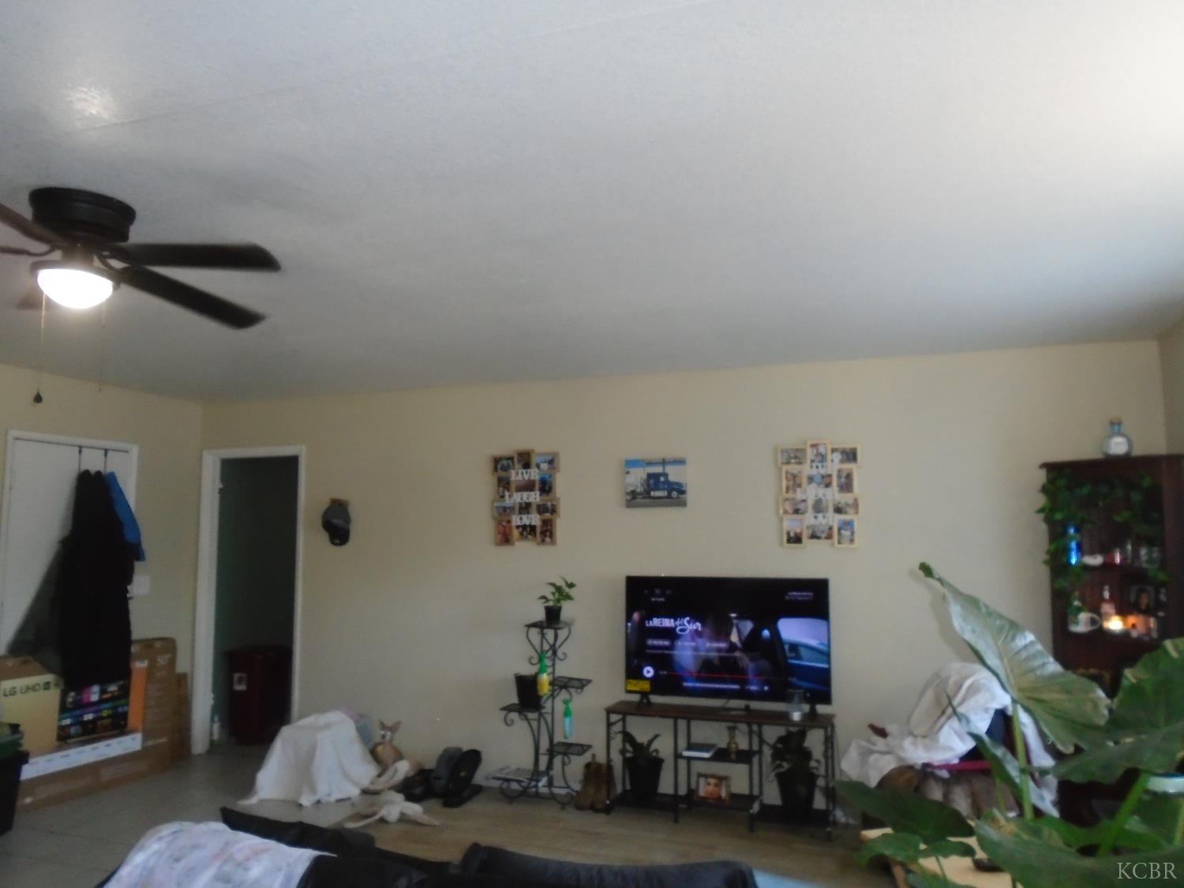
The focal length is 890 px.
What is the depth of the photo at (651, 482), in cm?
523.2
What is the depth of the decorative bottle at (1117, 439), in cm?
427.2
